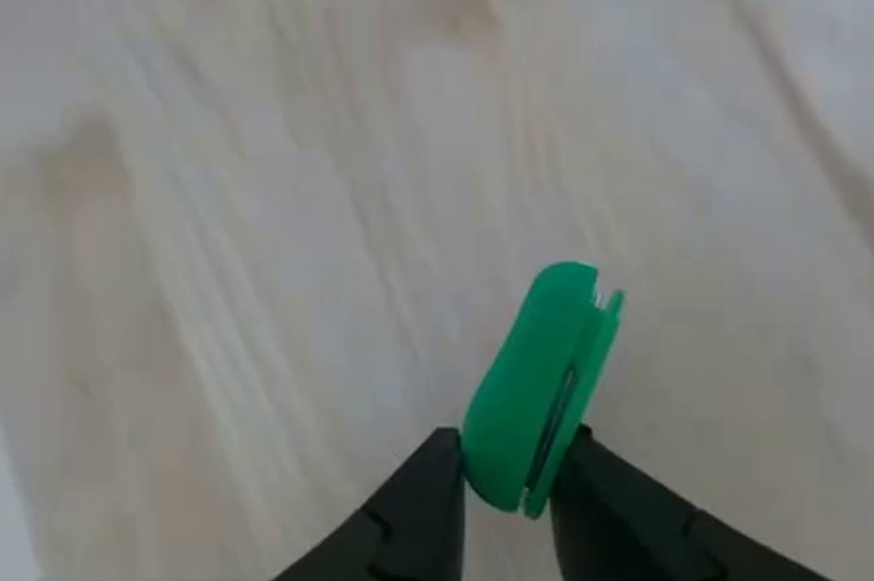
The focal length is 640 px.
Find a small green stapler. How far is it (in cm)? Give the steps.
Pixel: (538, 390)
Opposite edges: (487, 502), (590, 265)
Size in pixels = √((590 − 487)² + (502 − 265)²) = 258 px
Physical size ≈ 3.8 cm
Distance from the camera = focal length × physical size ÷ size in pixels = 640 × 3.8 ÷ 258 = 9.4 cm
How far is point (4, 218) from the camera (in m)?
0.152
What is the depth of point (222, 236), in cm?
14.4
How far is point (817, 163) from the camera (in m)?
0.130
